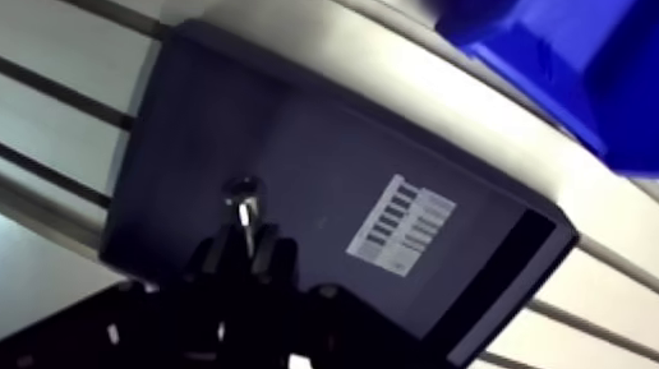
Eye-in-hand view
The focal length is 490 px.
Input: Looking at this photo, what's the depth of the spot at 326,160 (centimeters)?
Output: 22.8
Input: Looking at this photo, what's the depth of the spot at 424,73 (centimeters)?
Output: 21.5
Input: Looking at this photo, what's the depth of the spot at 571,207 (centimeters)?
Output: 24.4
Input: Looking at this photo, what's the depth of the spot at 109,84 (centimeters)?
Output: 21.8
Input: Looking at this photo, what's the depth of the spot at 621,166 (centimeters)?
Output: 18.3
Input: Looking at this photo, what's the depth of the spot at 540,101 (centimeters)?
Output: 18.6
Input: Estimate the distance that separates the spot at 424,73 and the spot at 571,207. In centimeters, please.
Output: 11.3
